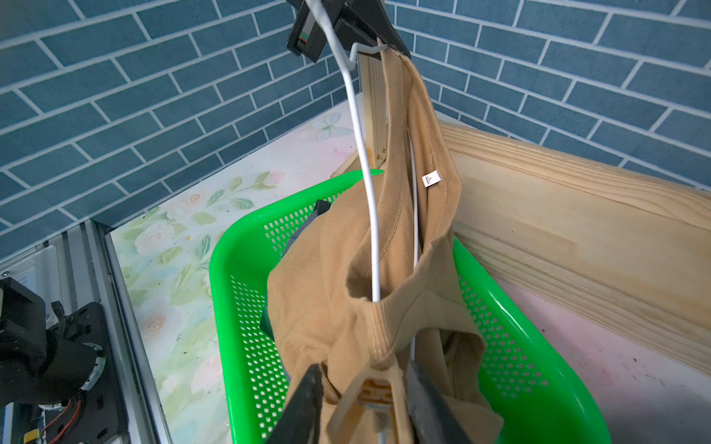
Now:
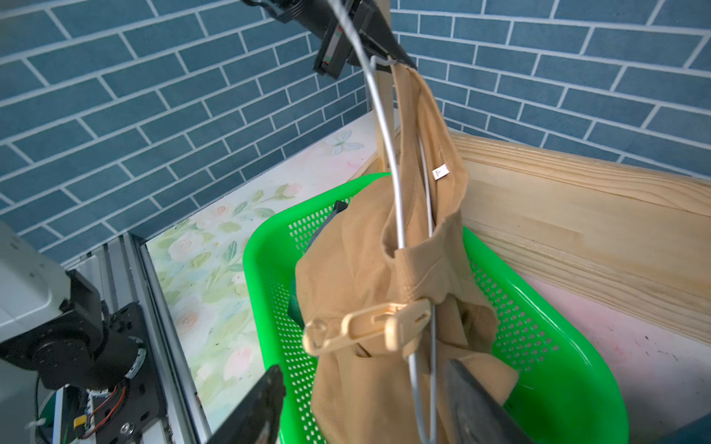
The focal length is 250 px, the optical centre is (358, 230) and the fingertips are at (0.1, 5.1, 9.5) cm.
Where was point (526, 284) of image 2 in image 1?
[517, 308]
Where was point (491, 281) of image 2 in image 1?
[481, 302]
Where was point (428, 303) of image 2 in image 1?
[398, 370]
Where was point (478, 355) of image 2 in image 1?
[461, 407]
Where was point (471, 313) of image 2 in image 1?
[457, 336]
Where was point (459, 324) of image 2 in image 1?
[441, 359]
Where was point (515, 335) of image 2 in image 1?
[503, 360]
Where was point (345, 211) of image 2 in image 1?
[326, 214]
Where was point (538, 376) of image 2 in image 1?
[524, 403]
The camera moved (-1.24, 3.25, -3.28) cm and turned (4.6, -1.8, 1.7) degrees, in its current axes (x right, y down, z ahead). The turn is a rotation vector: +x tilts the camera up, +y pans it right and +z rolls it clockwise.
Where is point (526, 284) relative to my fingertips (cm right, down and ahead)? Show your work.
In image 1: (517, 308)
Lens distortion: small
With the camera's turn undone = (517, 308) rotated by (-4.6, 1.8, -1.7) degrees = (536, 327)
Parallax in y = 327 - 284 = 43 px
Pixels from centre = 327 - 230 = 97 px
Depth = (focal length * move down - pixels from centre * move ahead) / parallax = (250 * 3.25 - 97 * (-3.28)) / 43 = (812.5 - (-318.16)) / 43 = 1130.66 / 43 = 26.3 cm
Right of the camera: about 17.6 cm
Down from the camera: about 5.3 cm
Offset = (right, down, depth) - fingertips = (17.6, 5.3, 26.3) - (0.1, 5.1, 9.5) = (17.5, 0.2, 16.8) cm
Would the fingertips close on that exact spot? no
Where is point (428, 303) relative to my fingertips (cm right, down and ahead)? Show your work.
In image 1: (398, 370)
Lens distortion: small
With the camera's turn undone = (398, 370) rotated by (-4.6, 1.8, -1.7) degrees = (413, 397)
Parallax in y = 397 - 303 = 94 px
Pixels from centre = 397 - 230 = 167 px
Depth = (focal length * move down - pixels from centre * move ahead) / parallax = (250 * 3.25 - 167 * (-3.28)) / 94 = (812.5 - (-547.76)) / 94 = 1360.26 / 94 = 14.5 cm
Right of the camera: about 4.0 cm
Down from the camera: about 3.9 cm
Offset = (right, down, depth) - fingertips = (4.0, 3.9, 14.5) - (0.1, 5.1, 9.5) = (3.9, -1.2, 5.0) cm
Would the fingertips close on that exact spot? no
